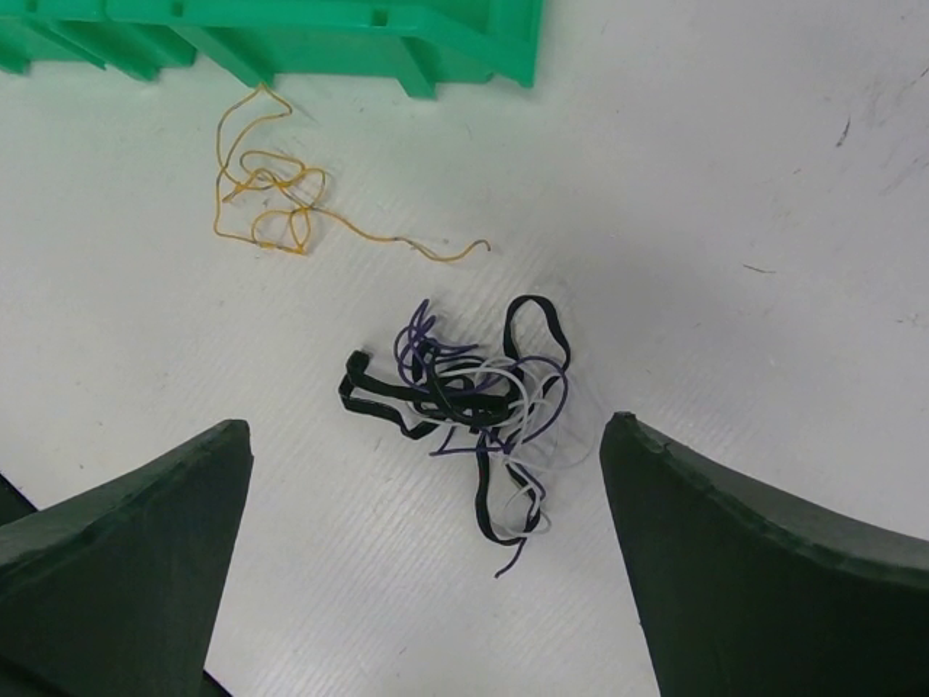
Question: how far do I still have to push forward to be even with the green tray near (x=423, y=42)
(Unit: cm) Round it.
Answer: 18

